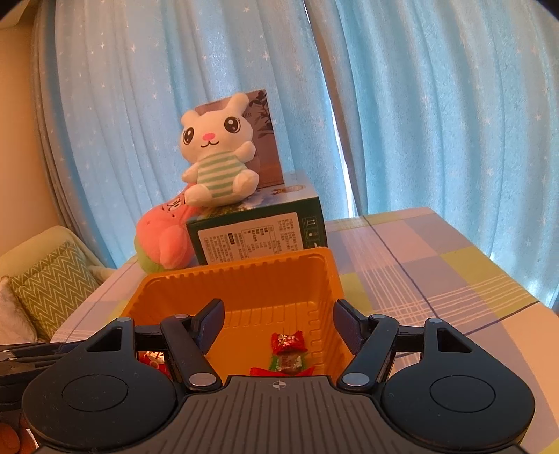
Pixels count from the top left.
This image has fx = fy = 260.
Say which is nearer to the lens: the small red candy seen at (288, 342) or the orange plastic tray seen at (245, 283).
the small red candy

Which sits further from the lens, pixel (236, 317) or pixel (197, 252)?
pixel (197, 252)

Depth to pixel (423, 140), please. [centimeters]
53.1 centimeters

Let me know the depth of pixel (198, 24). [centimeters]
52.8 centimeters

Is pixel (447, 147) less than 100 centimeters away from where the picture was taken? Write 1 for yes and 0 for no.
1

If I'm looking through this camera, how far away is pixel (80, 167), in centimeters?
96.0 centimeters

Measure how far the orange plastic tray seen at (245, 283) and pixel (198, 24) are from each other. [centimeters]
72.3 centimeters

